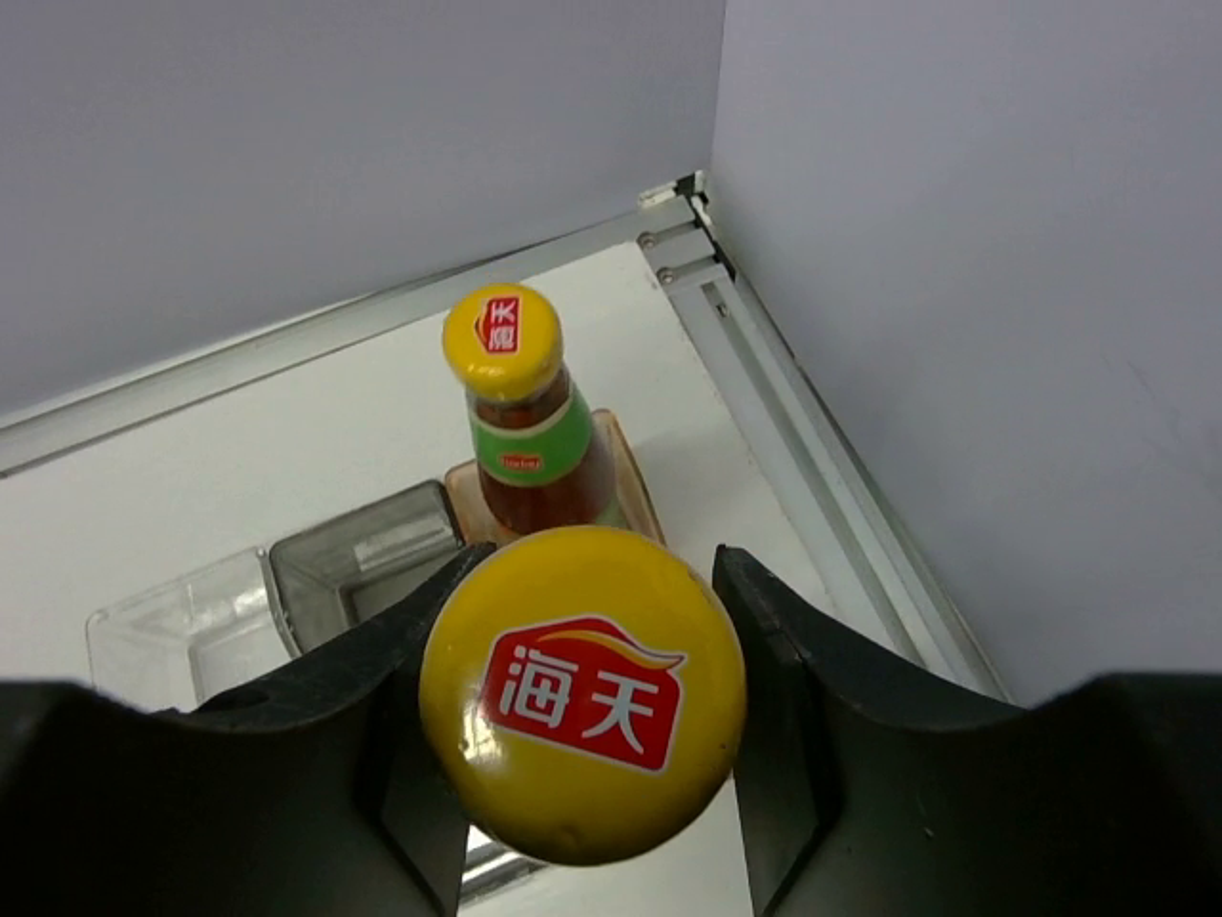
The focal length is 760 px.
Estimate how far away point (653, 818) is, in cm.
7.8
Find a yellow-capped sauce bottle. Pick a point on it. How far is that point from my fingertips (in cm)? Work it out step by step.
Where the fingertips would meet: at (604, 561), depth ≈ 14.9 cm
Yellow-capped sauce bottle: at (545, 463), depth ≈ 24.3 cm
Ahead = object depth - fingertip depth = 24.3 - 14.9 = 9.4 cm
Right of the fingertips ≈ -1.9 cm
Down from the fingertips ≈ -1.8 cm
Straight-line distance = √(ahead² + right² + down²) = √(9.4² + (-1.9)² + (-1.8)²) = 9.8 cm
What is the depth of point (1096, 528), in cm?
27.3
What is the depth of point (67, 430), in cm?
43.5
